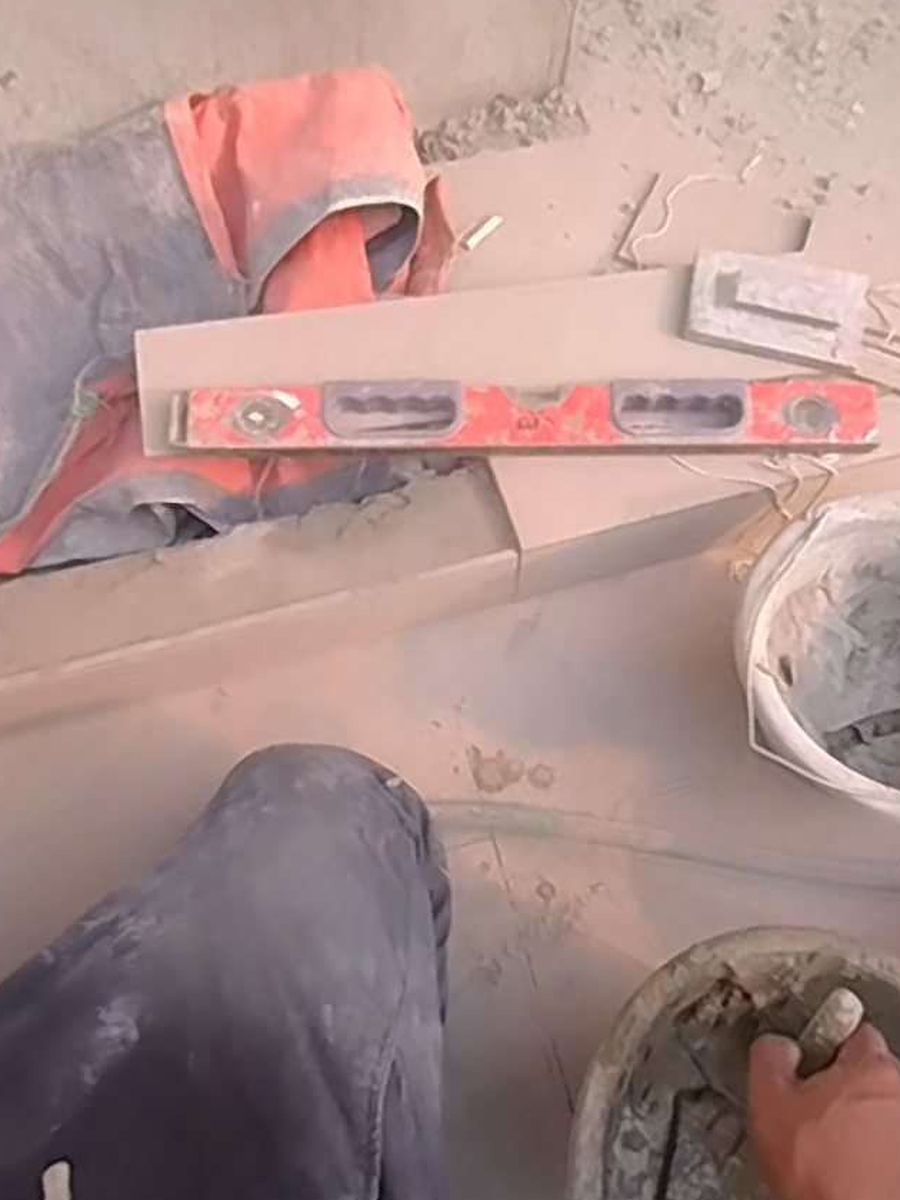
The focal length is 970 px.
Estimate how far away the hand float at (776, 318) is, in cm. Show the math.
Edges: (689, 289), (866, 323)
True size ≈ 15.5 cm
Apparent size = sqrt((866 - 689)^2 + (323 - 289)^2) = 180 px
Distance = focal length * true size / apparent size = 970 * 15.5 / 180 = 83.5 cm
